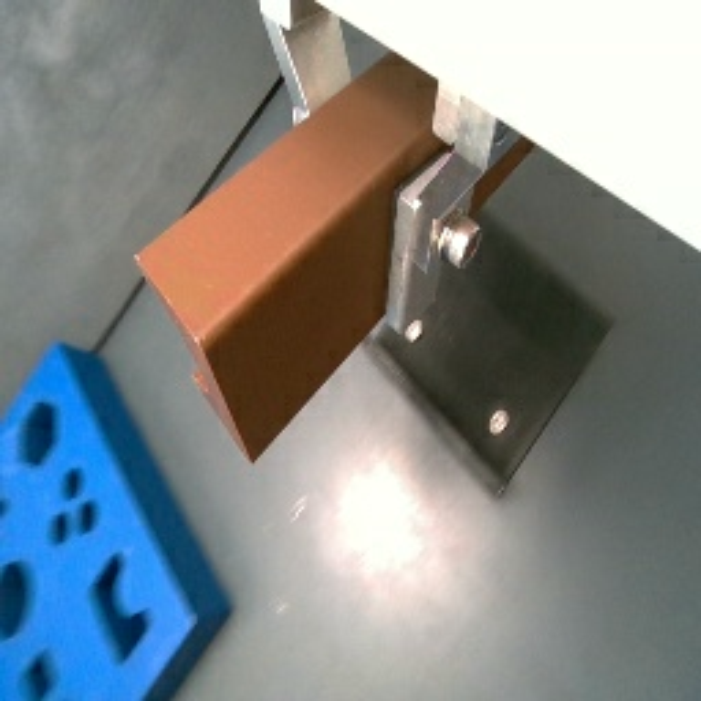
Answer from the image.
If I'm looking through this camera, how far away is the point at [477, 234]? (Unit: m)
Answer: Roughly 0.119 m
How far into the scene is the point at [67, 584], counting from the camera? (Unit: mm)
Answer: Roughly 317 mm
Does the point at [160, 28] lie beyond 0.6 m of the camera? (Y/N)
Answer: N
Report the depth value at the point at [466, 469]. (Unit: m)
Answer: Roughly 0.294 m
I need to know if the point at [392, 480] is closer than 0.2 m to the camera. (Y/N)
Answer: N
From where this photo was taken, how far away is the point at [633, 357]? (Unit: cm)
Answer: Roughly 27.5 cm
